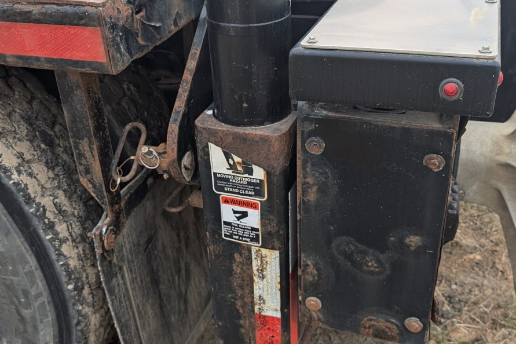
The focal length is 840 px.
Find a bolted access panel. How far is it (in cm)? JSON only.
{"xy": [373, 216], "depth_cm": 142.7}
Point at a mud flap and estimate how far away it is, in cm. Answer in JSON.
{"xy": [157, 291], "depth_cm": 182.8}
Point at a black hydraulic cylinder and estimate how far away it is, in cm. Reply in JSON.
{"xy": [249, 167], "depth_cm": 147.6}
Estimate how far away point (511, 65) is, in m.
2.068
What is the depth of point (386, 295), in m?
1.515
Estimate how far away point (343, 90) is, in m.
1.294
